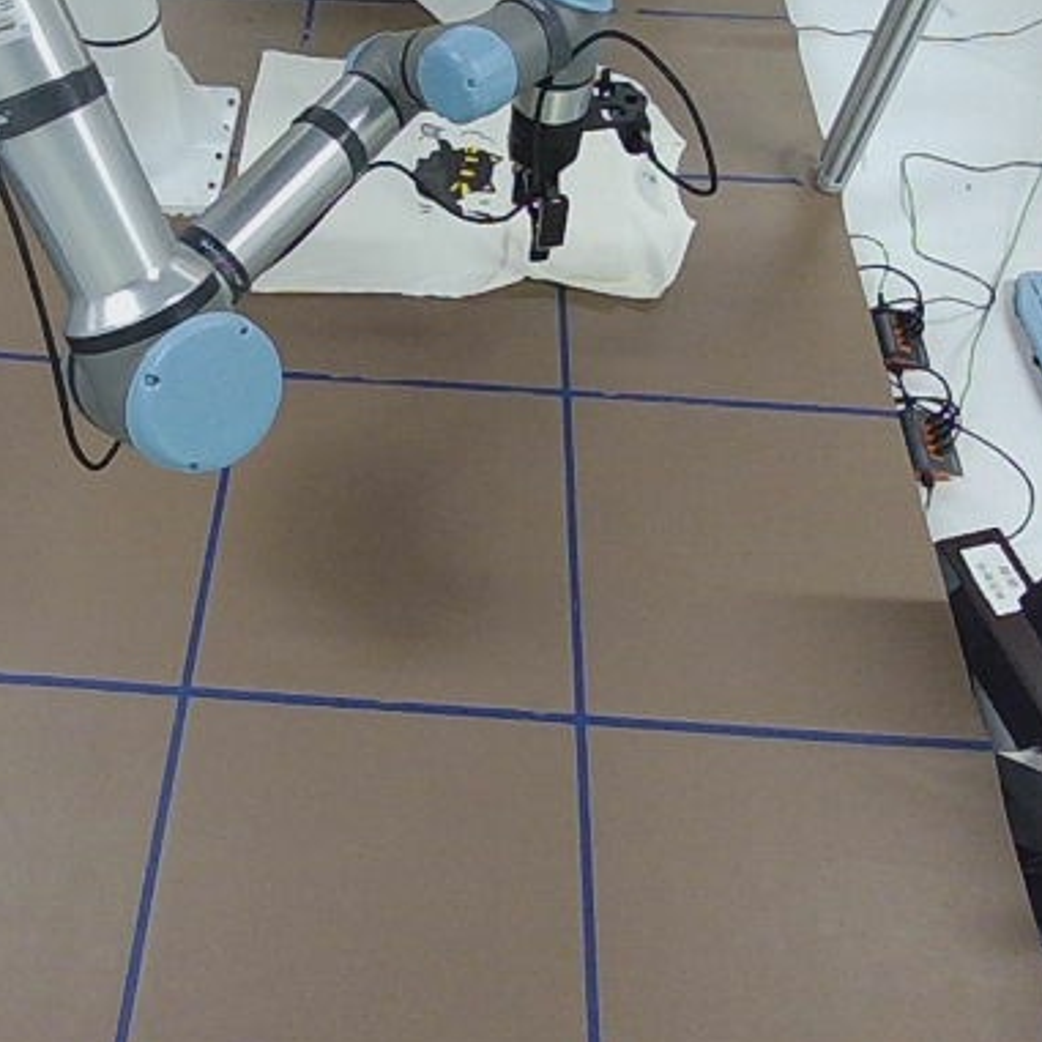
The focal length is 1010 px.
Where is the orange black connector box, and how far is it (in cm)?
(903, 340), 137.7 cm
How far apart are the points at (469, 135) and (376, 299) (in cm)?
34.9
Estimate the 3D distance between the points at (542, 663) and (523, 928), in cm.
24.8
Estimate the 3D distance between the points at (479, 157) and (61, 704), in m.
0.928
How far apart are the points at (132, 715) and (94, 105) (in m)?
0.620
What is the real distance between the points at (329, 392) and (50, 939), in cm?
64.0
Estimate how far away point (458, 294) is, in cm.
132.6
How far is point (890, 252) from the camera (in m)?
1.504
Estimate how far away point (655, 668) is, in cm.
103.5
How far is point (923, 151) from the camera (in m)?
1.644
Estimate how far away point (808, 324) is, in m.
1.301
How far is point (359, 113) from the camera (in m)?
0.918
